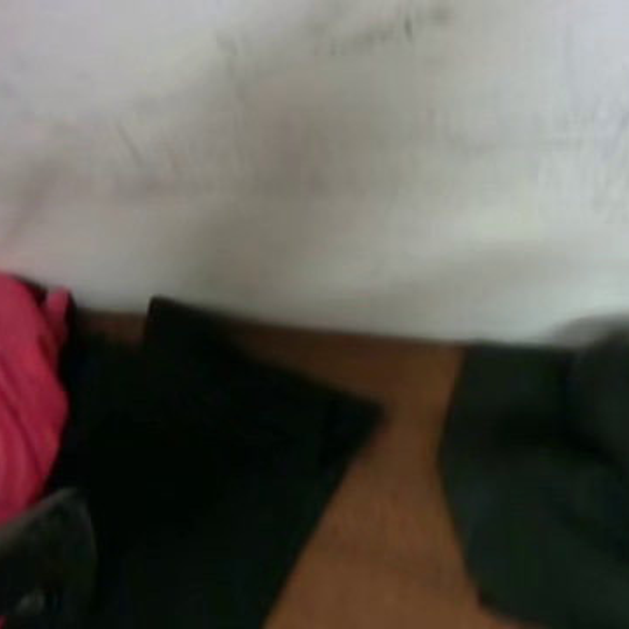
Does the end effector have to travel left to line up with the plain black garment at pixel <208, 446>?
(A) No
(B) Yes
Answer: (B) Yes
The plain black garment at pixel <208, 446> is how far from the camera?
(A) 17.0 inches
(B) 11.2 inches
(C) 7.3 inches
Answer: (B) 11.2 inches
